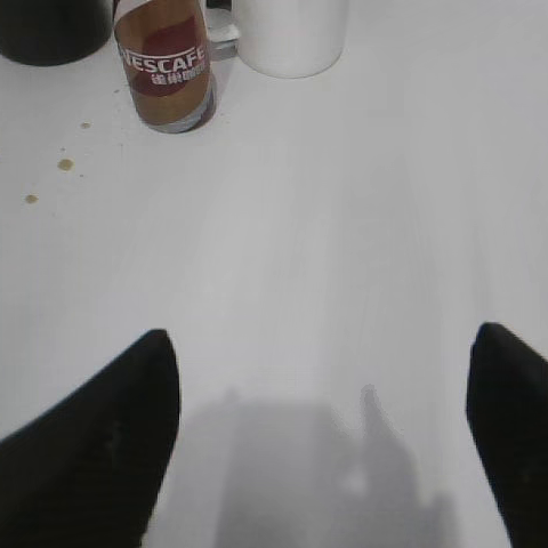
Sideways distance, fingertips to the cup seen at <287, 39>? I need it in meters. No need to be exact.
left 0.02
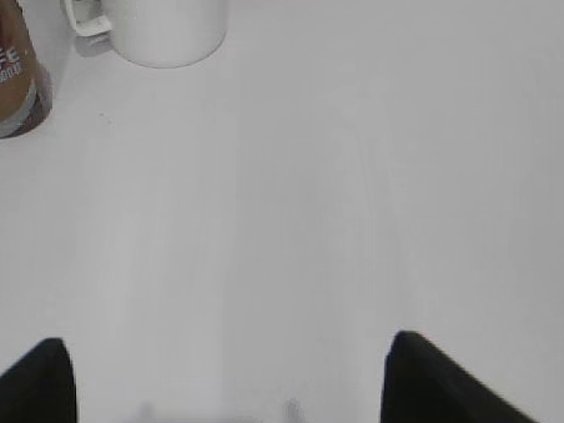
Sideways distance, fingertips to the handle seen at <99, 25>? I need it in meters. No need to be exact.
left 0.08
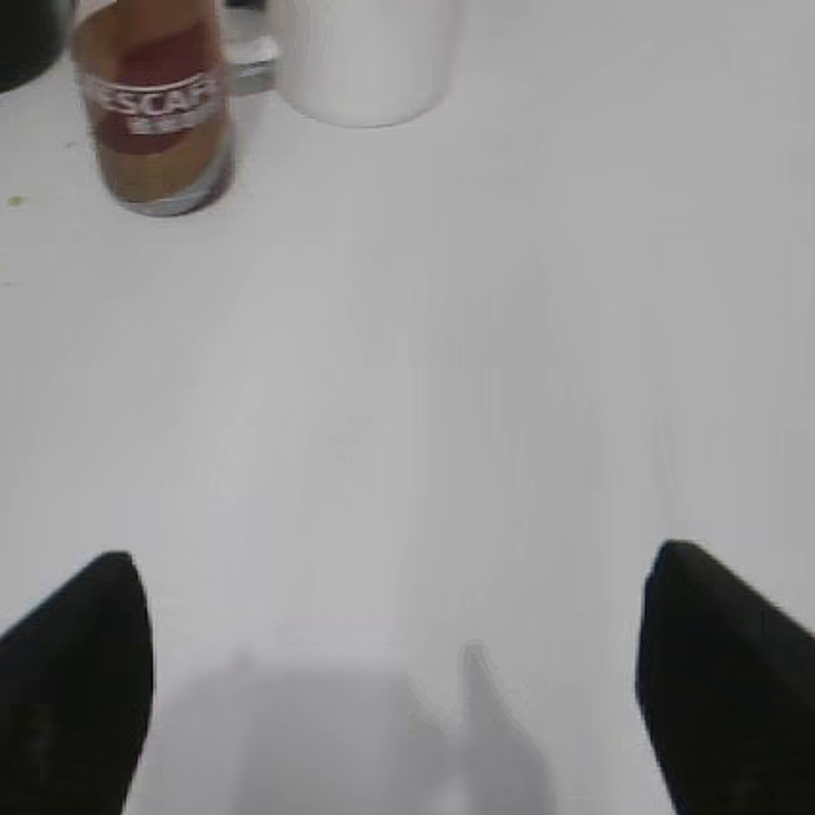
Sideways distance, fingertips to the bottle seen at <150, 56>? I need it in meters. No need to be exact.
left 0.08
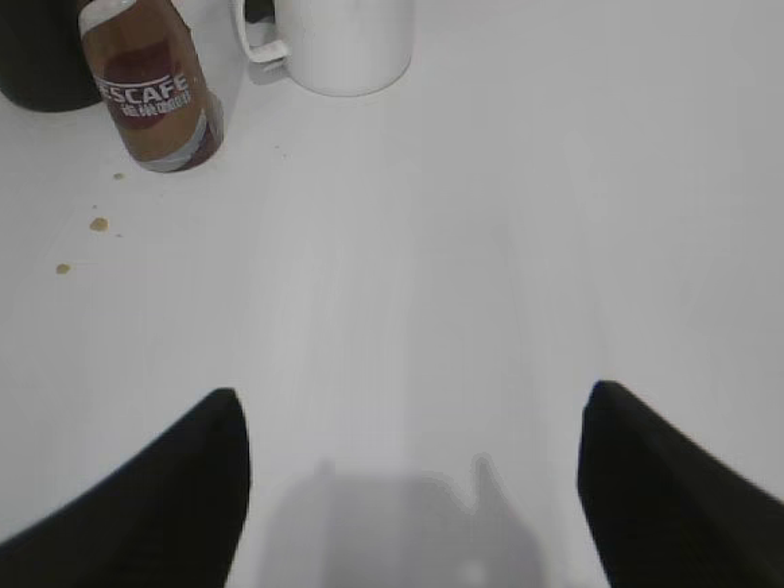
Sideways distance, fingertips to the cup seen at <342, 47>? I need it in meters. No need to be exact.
left 0.04
